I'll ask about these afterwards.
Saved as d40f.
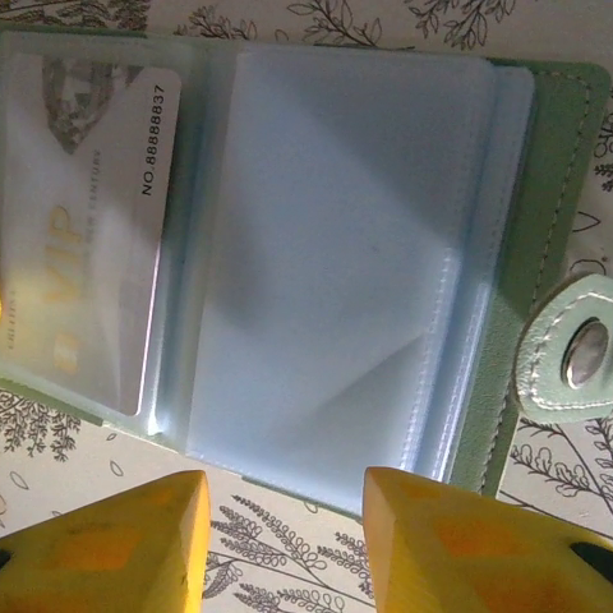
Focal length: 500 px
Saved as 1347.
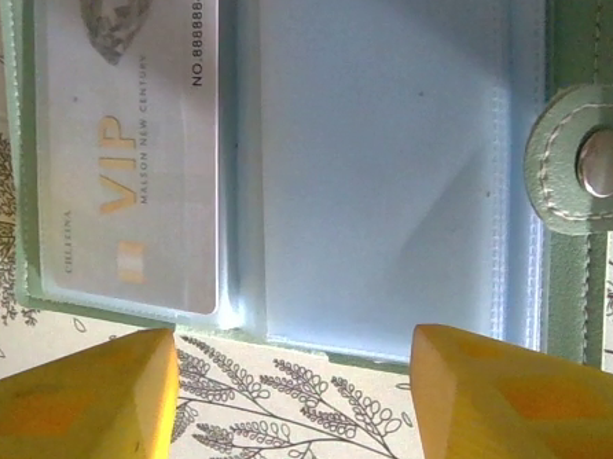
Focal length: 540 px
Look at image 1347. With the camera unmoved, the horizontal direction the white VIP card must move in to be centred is right.
